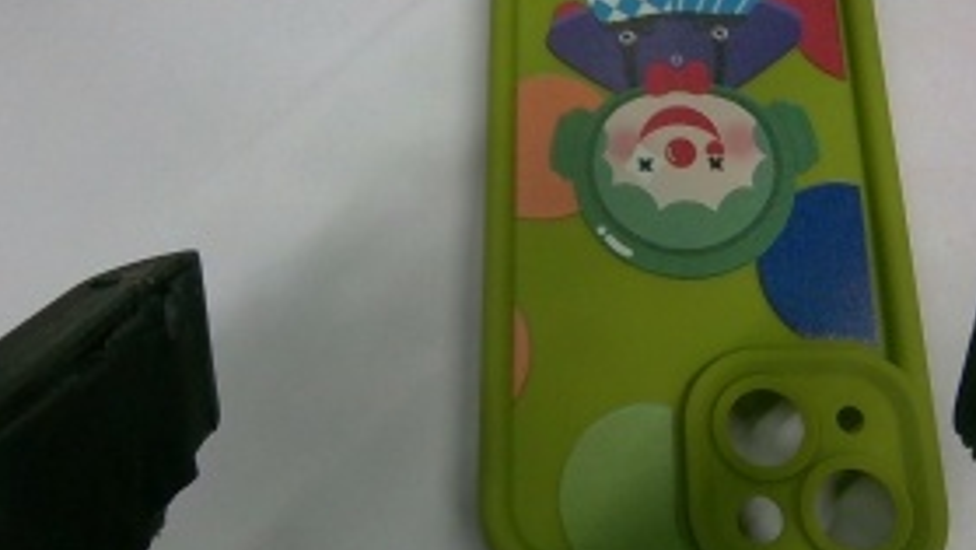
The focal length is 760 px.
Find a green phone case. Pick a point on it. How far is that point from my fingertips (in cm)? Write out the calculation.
Where the fingertips would meet: at (579, 307), depth ≈ 11.4 cm
Green phone case: at (711, 460), depth ≈ 12.5 cm
Forward = object depth - fingertip depth = 12.5 - 11.4 = 1.1 cm
Right of the fingertips ≈ 2.3 cm
Down from the fingertips ≈ 2.6 cm
Distance = √(forward² + right² + down²) = √(1.1² + 2.3² + 2.6²) = 3.6 cm
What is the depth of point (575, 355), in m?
0.13
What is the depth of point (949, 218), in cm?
14.4
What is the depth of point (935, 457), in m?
0.12
